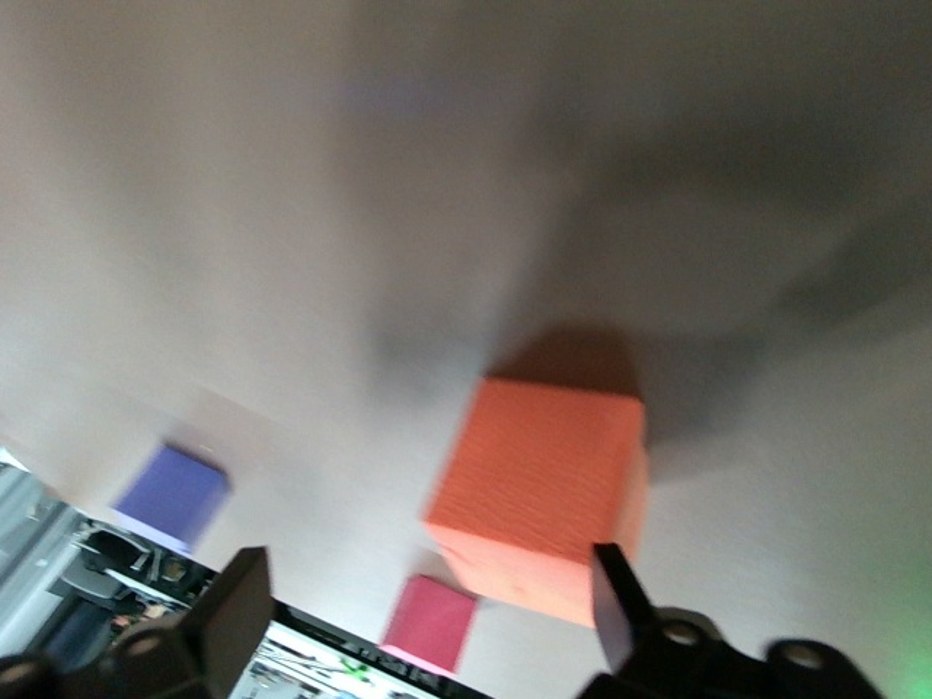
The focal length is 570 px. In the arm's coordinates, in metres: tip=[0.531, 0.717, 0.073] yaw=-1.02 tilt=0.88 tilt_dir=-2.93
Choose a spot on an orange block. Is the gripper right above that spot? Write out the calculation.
Orange block: pixel (546, 488)
Going straight down, the gripper lands at: (462, 486)
Gap right in the image ≈ 0.025 m
Gap up in the image ≈ 0.005 m
Image right, in the arm's axes = (cos(yaw), sin(yaw)) = (cos(-1.02), sin(-1.02)) = (0.523, -0.852)
Image up, in the arm's axes = (-sin(yaw), cos(yaw)) = (0.852, 0.523)
Move = gap right · image right + gap up · image up = 0.025 · (0.523, -0.852) + 0.005 · (0.852, 0.523) = (0.017, -0.019) m
Target = tip + move = (0.531, 0.717) + (0.017, -0.019) = (0.548, 0.698) m
Distance to move = √(0.017² + (-0.019)²) = 0.025 m
Lined up (within 0.02 m)? 0.025 ≥ 0.02, so no
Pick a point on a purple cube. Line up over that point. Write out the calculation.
Purple cube: pixel (172, 494)
Going straight down, the gripper lands at: (462, 486)
Gap right in the image ≈ -0.254 m
Gap up in the image ≈ -0.255 m
Image right, in the arm's axes = (cos(yaw), sin(yaw)) = (cos(-1.02), sin(-1.02)) = (0.523, -0.852)
Image up, in the arm's axes = (-sin(yaw), cos(yaw)) = (0.852, 0.523)
Move = gap right · image right + gap up · image up = -0.254 · (0.523, -0.852) + (-0.255) · (0.852, 0.523) = (-0.350, 0.083) m
Target = tip + move = (0.531, 0.717) + (-0.350, 0.083) = (0.181, 0.800) m
Distance to move = √((-0.350)² + 0.083²) = 0.360 m
Already lined up (within 0.02 m)? 0.360 ≥ 0.02, so no
